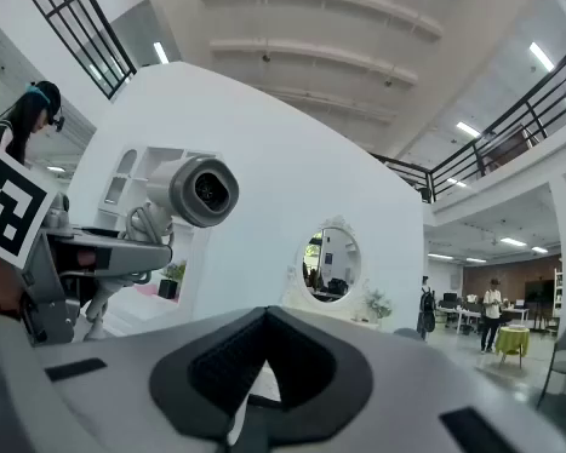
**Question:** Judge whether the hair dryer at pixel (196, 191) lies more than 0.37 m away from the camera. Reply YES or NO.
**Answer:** NO

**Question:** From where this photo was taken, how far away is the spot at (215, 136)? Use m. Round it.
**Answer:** 1.6 m

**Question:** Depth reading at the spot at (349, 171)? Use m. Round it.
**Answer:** 1.6 m

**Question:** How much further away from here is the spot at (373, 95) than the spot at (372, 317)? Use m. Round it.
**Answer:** 3.1 m

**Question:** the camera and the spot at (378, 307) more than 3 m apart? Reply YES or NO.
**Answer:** NO

